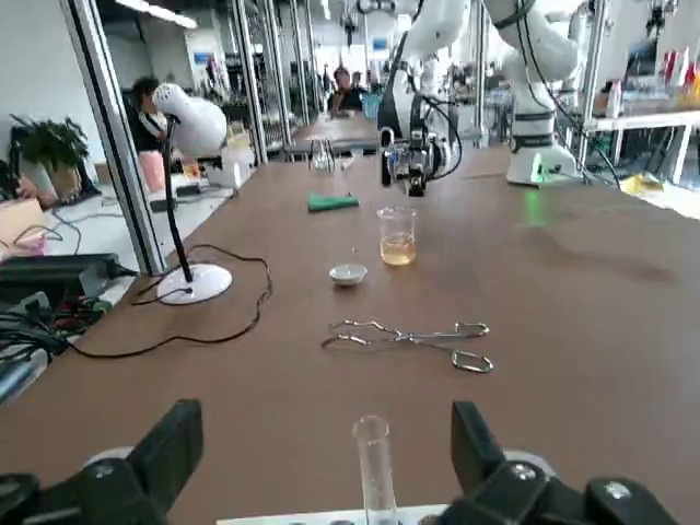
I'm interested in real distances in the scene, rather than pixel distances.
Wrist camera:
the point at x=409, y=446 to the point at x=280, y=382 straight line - 7.4 inches
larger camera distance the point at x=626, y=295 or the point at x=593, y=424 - the point at x=626, y=295
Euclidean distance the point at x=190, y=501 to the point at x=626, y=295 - 26.0 inches
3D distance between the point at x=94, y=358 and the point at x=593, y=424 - 25.8 inches
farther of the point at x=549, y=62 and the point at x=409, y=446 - the point at x=549, y=62
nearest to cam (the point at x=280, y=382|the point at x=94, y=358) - the point at x=280, y=382
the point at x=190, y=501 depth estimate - 15.4 inches
